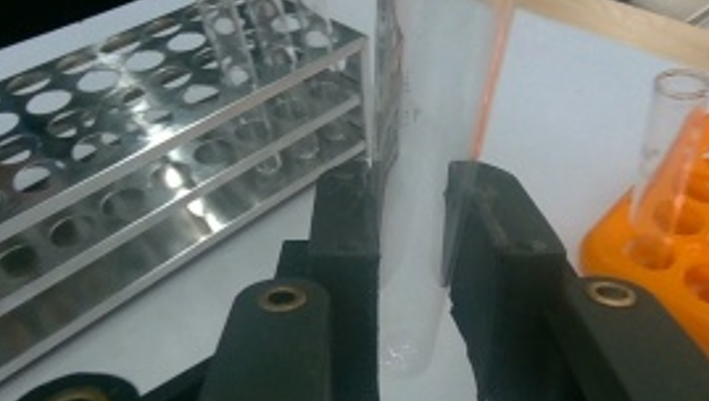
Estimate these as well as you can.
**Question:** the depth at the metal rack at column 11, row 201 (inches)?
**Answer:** around 8.2 in

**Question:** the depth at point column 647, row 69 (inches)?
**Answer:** around 14.7 in

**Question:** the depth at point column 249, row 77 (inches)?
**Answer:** around 10.1 in

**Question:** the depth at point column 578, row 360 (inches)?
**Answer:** around 2.6 in

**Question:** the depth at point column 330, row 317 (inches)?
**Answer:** around 2.7 in

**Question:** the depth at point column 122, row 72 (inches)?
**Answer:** around 10.6 in

